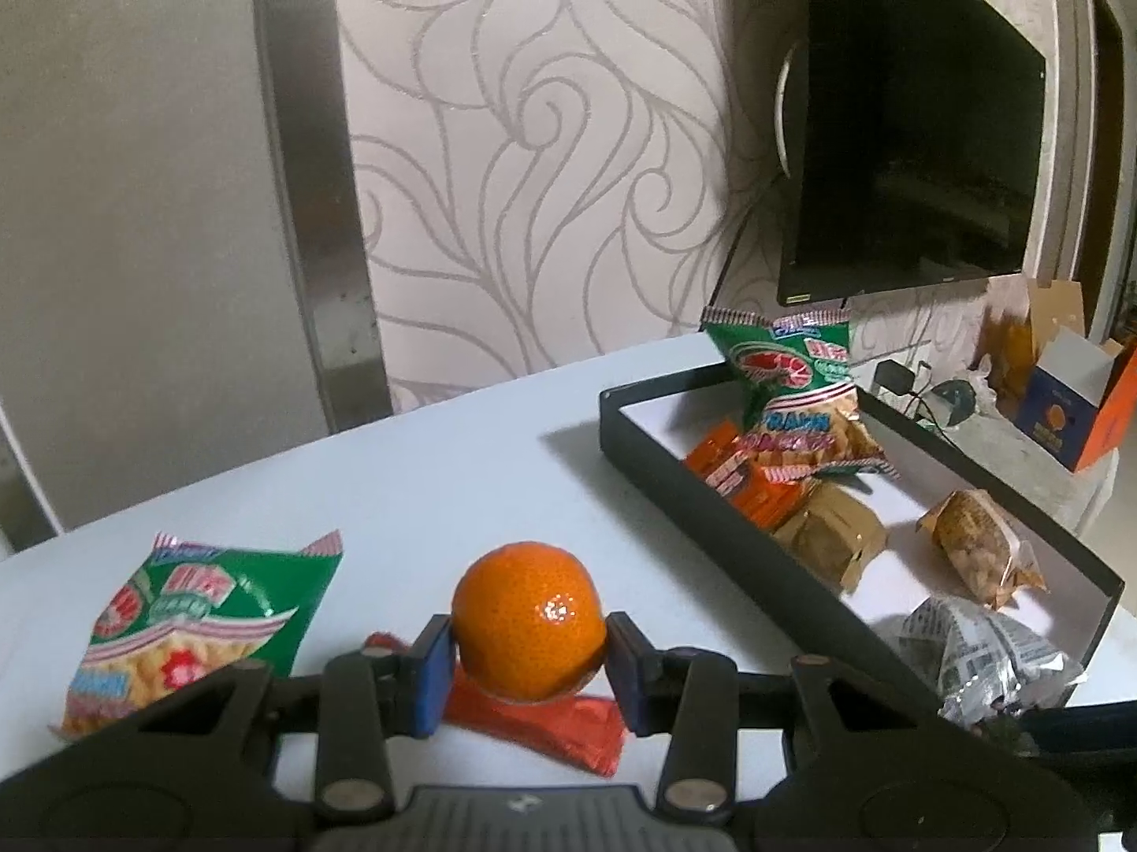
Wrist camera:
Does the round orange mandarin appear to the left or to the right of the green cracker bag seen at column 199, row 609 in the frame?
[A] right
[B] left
A
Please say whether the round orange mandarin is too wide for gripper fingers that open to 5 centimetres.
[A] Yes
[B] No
B
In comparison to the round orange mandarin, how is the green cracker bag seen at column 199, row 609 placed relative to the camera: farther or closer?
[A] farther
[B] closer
A
